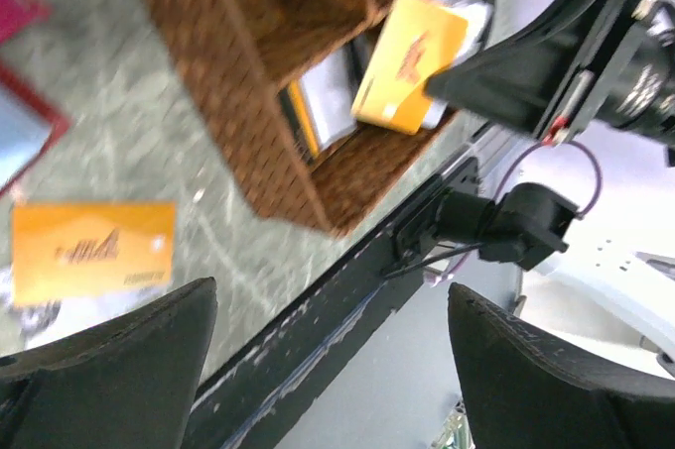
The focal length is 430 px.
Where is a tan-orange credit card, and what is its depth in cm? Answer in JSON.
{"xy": [93, 249], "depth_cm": 24.2}
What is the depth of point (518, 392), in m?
0.087
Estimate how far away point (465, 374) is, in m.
0.125
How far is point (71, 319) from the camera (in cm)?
24.3
